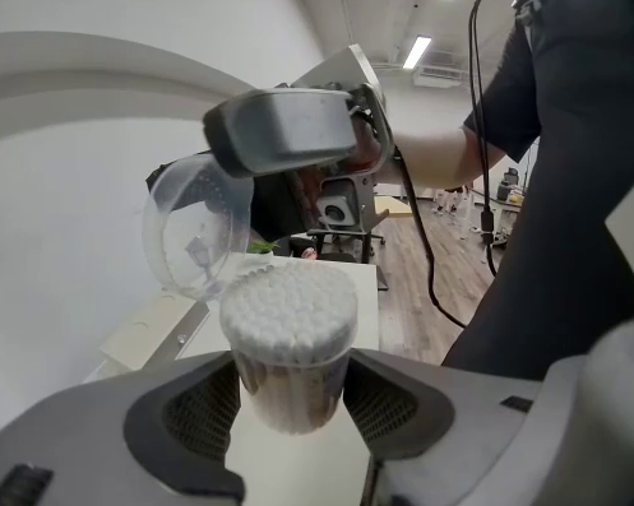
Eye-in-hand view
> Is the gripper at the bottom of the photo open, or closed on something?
It is closed around a tub of cotton swabs.
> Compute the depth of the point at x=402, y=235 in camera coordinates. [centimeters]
296.4
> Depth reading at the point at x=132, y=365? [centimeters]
22.6
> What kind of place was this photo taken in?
An indoor room with a wood-look floor
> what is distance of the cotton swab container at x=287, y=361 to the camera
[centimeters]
5.4
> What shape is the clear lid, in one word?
Round
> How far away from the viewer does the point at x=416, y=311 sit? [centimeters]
153.4
